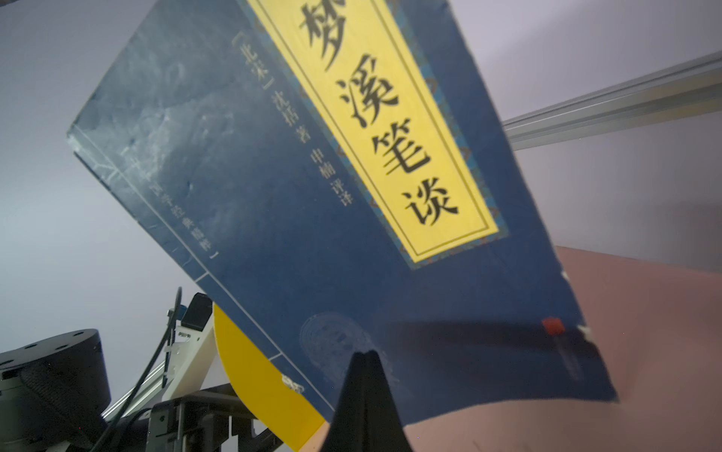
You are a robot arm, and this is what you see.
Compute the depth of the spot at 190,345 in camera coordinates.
23.4 cm
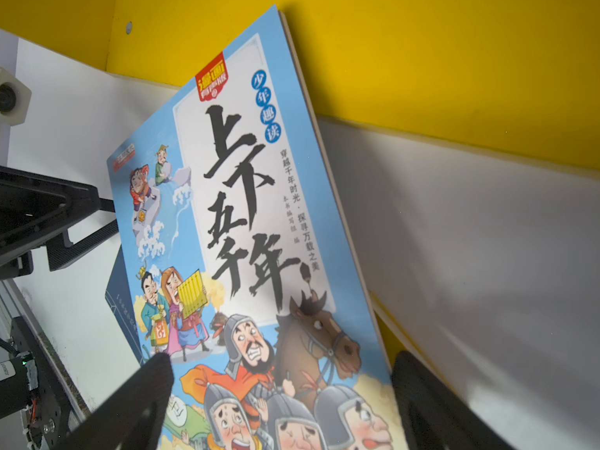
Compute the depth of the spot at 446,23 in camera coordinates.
10.9 cm
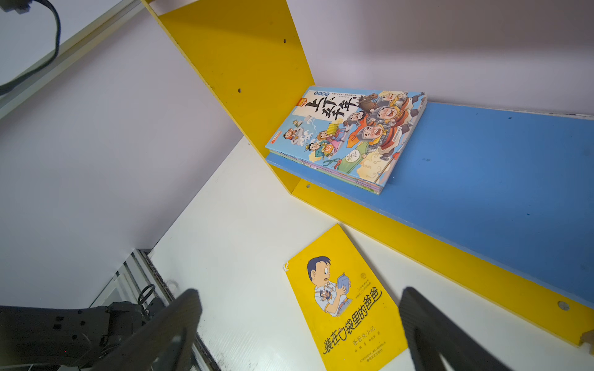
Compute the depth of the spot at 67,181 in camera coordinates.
49.8 cm
